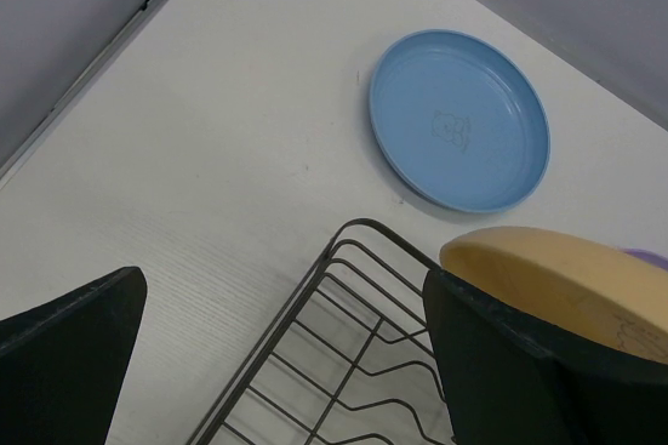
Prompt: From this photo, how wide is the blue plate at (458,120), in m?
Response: About 0.199 meters.

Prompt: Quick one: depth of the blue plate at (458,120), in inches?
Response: About 19.2 inches.

